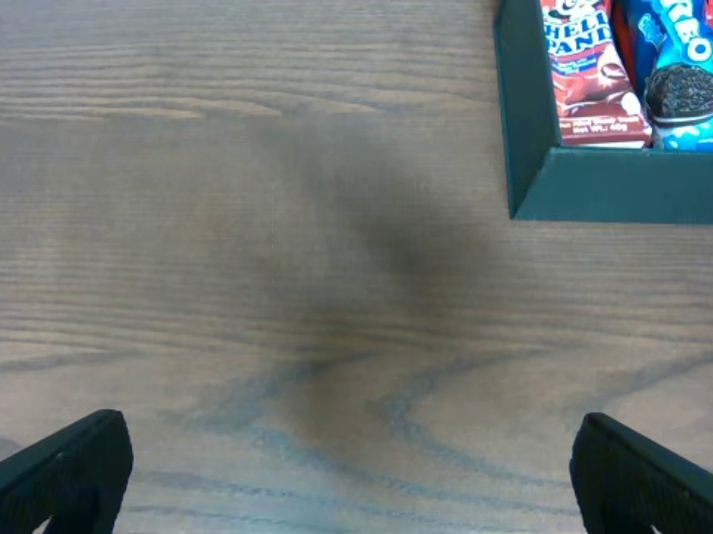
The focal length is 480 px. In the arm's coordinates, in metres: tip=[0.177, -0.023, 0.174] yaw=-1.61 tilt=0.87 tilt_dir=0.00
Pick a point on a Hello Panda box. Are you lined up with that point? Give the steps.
Hello Panda box: pixel (602, 119)
Going straight down, the gripper lands at: (357, 463)
Gap right in the image ≈ 0.145 m
Gap up in the image ≈ 0.189 m
Image right, in the arm's axes = (cos(yaw), sin(yaw)) = (cos(-1.61), sin(-1.61)) = (-0.039, -0.999)
Image up, in the arm's axes = (-sin(yaw), cos(yaw)) = (0.999, -0.039)
Move = gap right · image right + gap up · image up = 0.145 · (-0.039, -0.999) + 0.189 · (0.999, -0.039) = (0.183, -0.152) m
Target = tip + move = (0.177, -0.023) + (0.183, -0.152) = (0.360, -0.175) m
Length of the move = √(0.183² + (-0.152)²) = 0.238 m
Lined up (within 0.02 m)? 0.238 ≥ 0.02, so no
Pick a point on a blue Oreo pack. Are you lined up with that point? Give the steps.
Blue Oreo pack: pixel (678, 54)
Going straight down, the gripper lands at: (357, 463)
Gap right in the image ≈ 0.186 m
Gap up in the image ≈ 0.218 m
Image right, in the arm's axes = (cos(yaw), sin(yaw)) = (cos(-1.61), sin(-1.61)) = (-0.039, -0.999)
Image up, in the arm's axes = (-sin(yaw), cos(yaw)) = (0.999, -0.039)
Move = gap right · image right + gap up · image up = 0.186 · (-0.039, -0.999) + 0.218 · (0.999, -0.039) = (0.211, -0.194) m
Target = tip + move = (0.177, -0.023) + (0.211, -0.194) = (0.388, -0.217) m
Length of the move = √(0.211² + (-0.194)²) = 0.287 m
Lined up (within 0.02 m)? 0.287 ≥ 0.02, so no
